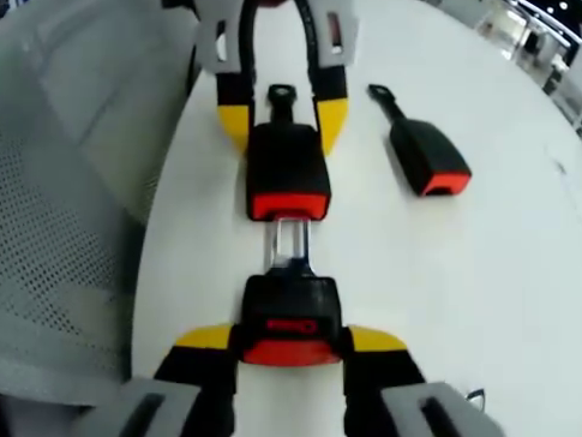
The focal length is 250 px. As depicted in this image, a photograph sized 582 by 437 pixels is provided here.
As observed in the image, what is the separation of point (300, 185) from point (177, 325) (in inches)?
4.25

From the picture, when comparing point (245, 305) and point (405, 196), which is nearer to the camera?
point (245, 305)

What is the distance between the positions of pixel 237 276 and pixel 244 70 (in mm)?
125

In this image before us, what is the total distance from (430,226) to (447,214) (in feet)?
0.080

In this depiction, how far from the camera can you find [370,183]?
18.6 centimetres

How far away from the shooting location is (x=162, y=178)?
175 millimetres

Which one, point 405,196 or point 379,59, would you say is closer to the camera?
point 405,196

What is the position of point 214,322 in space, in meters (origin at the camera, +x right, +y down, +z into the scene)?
(-0.042, 0.058, 0.129)

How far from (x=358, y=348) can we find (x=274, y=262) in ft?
0.234

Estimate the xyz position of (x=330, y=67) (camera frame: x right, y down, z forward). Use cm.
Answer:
(2.5, -9.2, 13.5)

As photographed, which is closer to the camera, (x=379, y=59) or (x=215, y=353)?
(x=215, y=353)

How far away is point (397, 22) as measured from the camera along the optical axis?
495mm

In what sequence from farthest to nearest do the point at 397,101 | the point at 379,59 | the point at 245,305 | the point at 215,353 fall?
the point at 379,59
the point at 397,101
the point at 245,305
the point at 215,353

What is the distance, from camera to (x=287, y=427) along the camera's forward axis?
10.2 cm

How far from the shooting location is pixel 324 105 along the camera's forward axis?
0.503ft

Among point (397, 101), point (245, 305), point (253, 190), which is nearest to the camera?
point (245, 305)

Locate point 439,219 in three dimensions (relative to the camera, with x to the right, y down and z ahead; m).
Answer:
(0.116, 0.001, 0.175)

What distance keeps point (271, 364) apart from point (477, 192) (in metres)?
0.226

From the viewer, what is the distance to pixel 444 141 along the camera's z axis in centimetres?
17.8

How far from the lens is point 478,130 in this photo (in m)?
0.250

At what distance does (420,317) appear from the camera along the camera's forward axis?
0.137 meters

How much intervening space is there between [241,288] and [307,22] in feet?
0.536

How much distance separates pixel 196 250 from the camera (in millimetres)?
149
